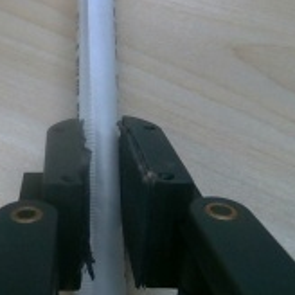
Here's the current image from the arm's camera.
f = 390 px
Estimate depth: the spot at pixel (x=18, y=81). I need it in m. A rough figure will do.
Close to 0.12 meters.

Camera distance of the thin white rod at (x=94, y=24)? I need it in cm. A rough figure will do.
Looks like 11 centimeters.

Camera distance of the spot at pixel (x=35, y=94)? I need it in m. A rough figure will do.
Around 0.12 meters.

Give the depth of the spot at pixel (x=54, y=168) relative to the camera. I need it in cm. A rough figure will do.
The camera is 8 centimeters from the spot at pixel (x=54, y=168).

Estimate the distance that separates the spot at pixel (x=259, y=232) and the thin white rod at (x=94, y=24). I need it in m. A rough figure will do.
Roughly 0.07 meters in a straight line.

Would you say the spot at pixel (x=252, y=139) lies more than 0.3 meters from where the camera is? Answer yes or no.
No.

